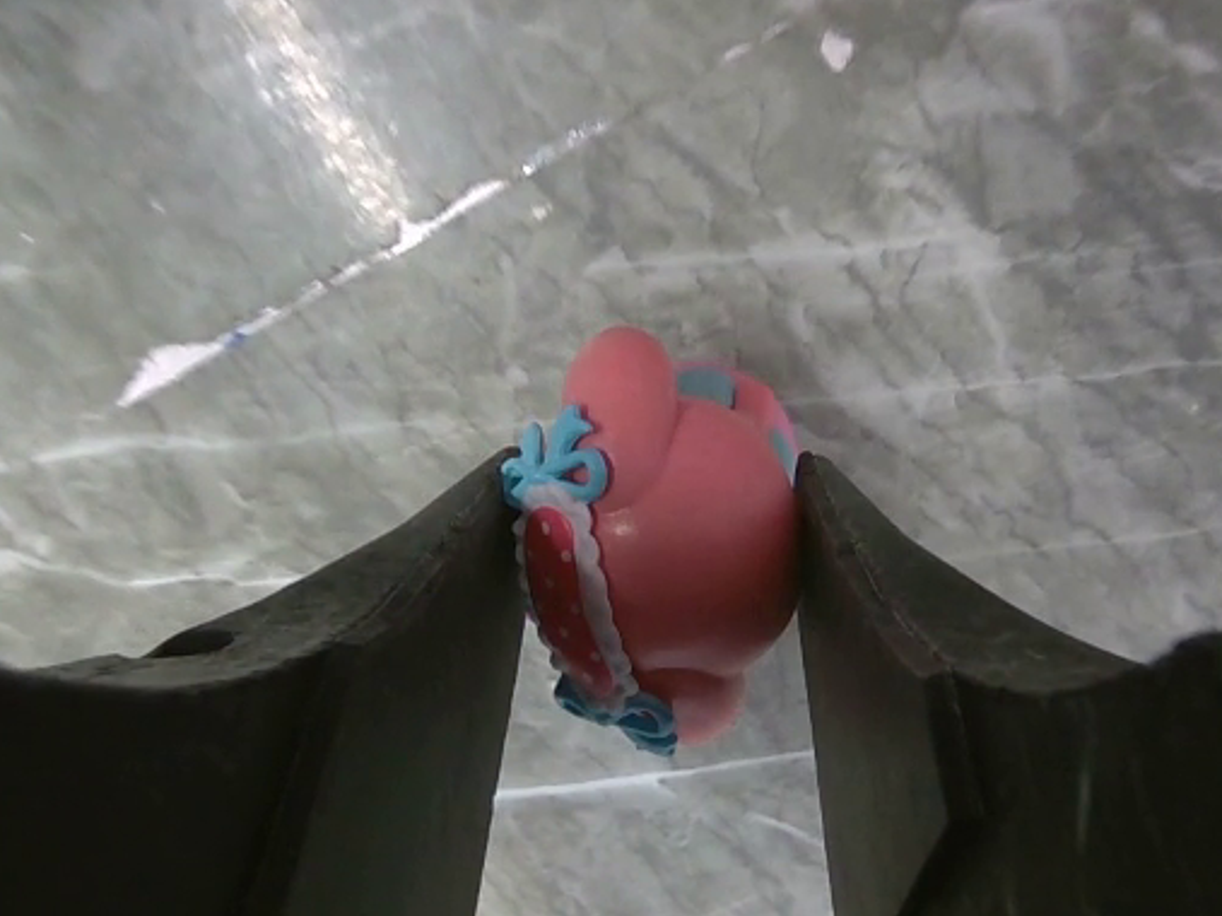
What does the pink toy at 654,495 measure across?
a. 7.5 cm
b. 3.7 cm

b.

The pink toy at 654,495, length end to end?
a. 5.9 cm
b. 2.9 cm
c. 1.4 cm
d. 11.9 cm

a.

